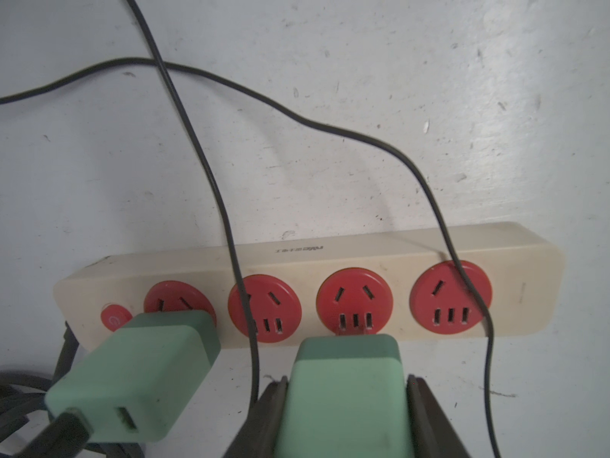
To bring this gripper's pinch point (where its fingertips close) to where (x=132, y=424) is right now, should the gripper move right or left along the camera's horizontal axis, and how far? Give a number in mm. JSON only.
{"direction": "left", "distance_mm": 66}

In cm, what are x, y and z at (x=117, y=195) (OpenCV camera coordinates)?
(-10.3, -1.7, 14.9)

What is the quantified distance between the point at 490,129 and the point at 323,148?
0.078m

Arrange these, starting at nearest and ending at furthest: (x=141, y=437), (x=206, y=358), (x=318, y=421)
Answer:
(x=318, y=421) < (x=141, y=437) < (x=206, y=358)

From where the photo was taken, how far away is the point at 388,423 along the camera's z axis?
6.5 cm

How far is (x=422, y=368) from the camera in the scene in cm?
16.9

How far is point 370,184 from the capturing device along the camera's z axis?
0.130 metres

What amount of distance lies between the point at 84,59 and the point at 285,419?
169mm

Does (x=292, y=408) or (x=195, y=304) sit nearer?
(x=292, y=408)

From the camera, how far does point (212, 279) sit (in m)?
0.121

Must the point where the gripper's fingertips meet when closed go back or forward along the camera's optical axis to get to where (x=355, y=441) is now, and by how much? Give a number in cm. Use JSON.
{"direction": "back", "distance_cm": 3.0}

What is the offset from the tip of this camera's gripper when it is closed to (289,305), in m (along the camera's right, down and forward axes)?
(-0.012, -0.021, 0.028)

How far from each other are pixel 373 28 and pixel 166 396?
6.25 inches

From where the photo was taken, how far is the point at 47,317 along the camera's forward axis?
18.7 cm

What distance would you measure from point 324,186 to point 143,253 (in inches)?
4.40

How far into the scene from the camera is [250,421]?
0.213 feet

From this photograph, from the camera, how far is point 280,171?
13.4cm

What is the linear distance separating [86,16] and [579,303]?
290mm

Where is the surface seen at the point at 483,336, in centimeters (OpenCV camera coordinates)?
(8.9, 5.0, 12.0)

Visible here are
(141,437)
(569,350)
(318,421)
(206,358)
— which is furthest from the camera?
(569,350)

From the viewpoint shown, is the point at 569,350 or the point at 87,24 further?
the point at 569,350

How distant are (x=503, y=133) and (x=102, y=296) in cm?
20.8

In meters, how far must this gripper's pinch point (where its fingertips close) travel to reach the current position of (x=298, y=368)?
0.016

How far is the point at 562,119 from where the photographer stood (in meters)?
0.112

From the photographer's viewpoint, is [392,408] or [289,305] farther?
[289,305]

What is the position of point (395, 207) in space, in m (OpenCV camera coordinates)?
(0.048, -0.010, 0.131)

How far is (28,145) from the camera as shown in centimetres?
14.8
